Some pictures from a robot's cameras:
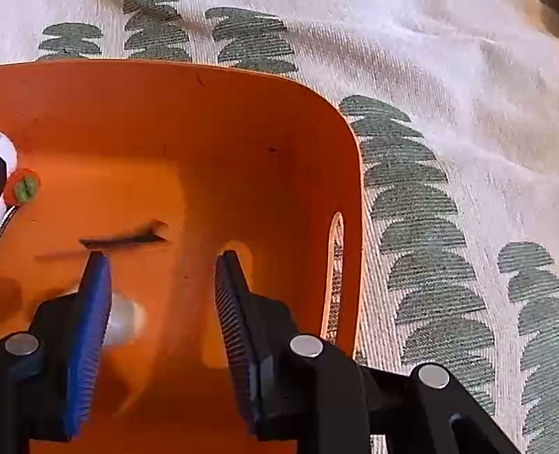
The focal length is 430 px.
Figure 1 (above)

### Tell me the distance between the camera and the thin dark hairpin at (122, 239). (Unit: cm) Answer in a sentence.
The thin dark hairpin at (122, 239) has a depth from the camera of 19.3 centimetres.

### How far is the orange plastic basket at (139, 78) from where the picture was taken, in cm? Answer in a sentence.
The depth of the orange plastic basket at (139, 78) is 16.2 centimetres.

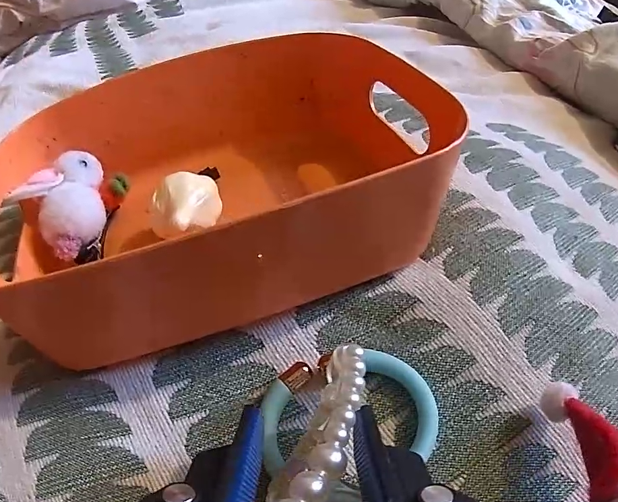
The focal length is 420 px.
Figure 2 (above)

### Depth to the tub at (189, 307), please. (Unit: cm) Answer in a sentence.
Along the camera's viewing axis, the tub at (189, 307) is 13.4 centimetres out.

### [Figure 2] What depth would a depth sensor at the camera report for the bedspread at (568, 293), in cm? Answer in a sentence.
The z-distance from the camera to the bedspread at (568, 293) is 16.2 centimetres.

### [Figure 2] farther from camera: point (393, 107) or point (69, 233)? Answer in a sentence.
Given point (393, 107) and point (69, 233), the farther one from the lens is point (393, 107).

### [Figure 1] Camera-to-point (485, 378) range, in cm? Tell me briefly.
Point (485, 378) lies at roughly 17.4 centimetres from the camera.

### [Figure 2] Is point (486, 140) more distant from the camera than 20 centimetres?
Yes

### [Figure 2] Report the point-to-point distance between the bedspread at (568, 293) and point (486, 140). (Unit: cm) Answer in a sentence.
Measured point to point, the bedspread at (568, 293) and point (486, 140) are 12.2 centimetres apart.

